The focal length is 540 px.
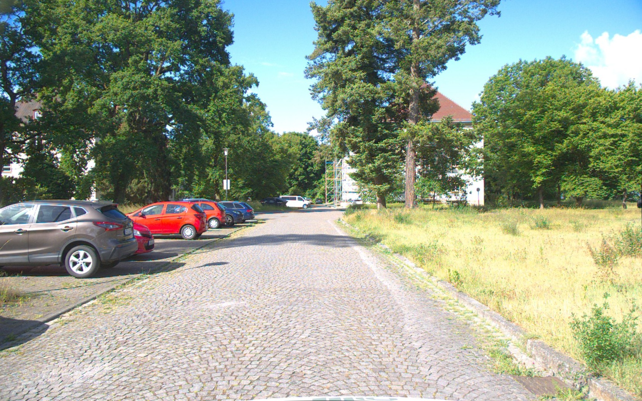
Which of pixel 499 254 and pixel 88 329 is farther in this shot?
pixel 499 254

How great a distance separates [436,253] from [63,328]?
8.40 m

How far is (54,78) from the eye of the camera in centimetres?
4468

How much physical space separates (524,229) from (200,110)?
36504mm

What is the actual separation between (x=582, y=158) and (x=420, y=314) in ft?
153

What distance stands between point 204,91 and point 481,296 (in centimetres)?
4710

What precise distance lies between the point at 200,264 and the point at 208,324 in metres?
6.80

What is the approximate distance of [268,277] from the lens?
35.4 ft

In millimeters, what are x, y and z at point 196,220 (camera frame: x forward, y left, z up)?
(21870, 5251, -895)

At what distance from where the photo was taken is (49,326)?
7299 millimetres

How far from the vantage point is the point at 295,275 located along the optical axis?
430 inches

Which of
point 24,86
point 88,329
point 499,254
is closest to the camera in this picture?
point 88,329

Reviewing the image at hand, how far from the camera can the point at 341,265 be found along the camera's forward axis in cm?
1267

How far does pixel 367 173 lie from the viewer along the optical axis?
43645mm

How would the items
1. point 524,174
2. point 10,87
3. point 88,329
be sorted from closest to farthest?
1. point 88,329
2. point 10,87
3. point 524,174

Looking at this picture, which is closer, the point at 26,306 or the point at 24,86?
the point at 26,306

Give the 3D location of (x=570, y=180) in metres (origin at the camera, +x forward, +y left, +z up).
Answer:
(47.38, -21.46, 1.43)

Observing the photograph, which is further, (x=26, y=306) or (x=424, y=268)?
(x=424, y=268)

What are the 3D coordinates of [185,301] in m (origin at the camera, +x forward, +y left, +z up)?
(8.58, 2.23, -1.59)

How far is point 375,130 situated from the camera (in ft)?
145

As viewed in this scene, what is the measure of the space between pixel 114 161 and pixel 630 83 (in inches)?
1750

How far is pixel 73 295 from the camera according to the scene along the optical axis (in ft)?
31.7

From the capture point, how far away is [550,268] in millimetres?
11448
